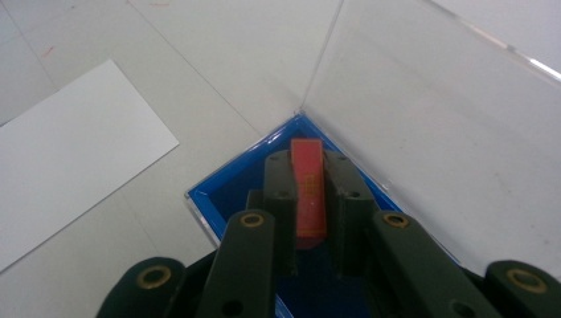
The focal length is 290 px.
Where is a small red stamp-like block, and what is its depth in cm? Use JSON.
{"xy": [306, 149], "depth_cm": 10.7}
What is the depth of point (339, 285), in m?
0.14
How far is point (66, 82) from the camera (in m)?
0.23
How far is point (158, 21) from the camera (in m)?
0.25
